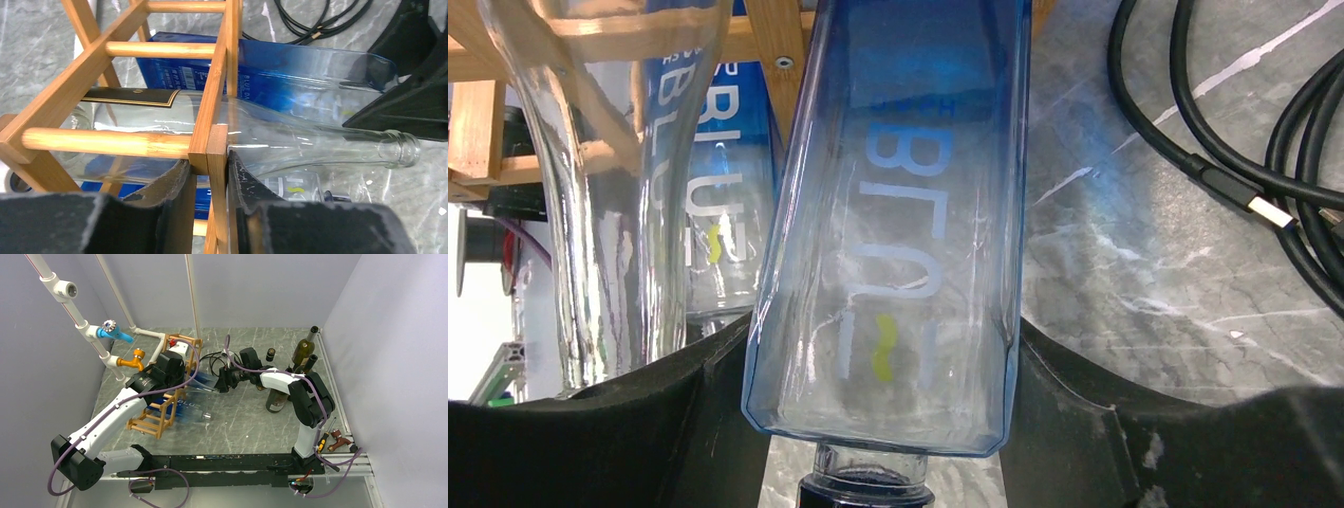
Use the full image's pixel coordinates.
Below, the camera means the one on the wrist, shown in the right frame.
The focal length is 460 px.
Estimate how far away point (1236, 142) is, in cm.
16.6
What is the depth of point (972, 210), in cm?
10.8
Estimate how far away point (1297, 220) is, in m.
0.148
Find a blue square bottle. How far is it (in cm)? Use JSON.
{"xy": [914, 213], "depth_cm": 10.8}
